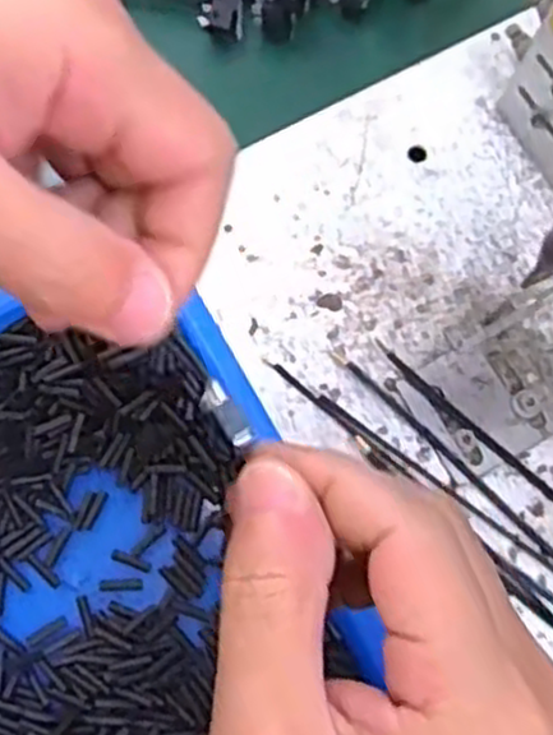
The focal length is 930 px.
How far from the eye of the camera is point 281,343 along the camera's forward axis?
1.155 ft

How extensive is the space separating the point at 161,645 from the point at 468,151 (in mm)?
227

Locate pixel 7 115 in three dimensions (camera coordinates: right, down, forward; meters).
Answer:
(-0.056, -0.053, 0.191)

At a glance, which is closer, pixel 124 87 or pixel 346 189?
pixel 124 87

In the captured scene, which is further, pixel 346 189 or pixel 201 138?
pixel 346 189

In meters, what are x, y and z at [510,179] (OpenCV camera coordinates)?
(0.094, -0.076, 0.382)

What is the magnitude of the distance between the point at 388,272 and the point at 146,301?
174 millimetres

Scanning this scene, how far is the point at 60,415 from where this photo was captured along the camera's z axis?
342 millimetres

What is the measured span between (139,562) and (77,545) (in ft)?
0.078

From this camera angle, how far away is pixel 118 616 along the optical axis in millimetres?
330

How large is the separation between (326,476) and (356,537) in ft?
0.052

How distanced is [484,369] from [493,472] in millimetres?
39

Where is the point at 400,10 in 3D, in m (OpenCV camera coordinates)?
(0.056, -0.164, 0.430)

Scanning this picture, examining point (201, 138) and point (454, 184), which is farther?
point (454, 184)

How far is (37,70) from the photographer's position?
0.186 m

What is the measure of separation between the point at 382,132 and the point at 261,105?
0.065 metres

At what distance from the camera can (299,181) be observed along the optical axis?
14.71 inches

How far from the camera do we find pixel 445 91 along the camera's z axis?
39.3 centimetres

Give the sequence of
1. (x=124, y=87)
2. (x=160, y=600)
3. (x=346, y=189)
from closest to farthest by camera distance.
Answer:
(x=124, y=87)
(x=160, y=600)
(x=346, y=189)

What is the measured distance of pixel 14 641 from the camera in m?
0.327

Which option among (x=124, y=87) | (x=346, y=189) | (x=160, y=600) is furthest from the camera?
(x=346, y=189)

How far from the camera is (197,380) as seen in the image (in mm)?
343

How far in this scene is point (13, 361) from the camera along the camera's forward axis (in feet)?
1.123
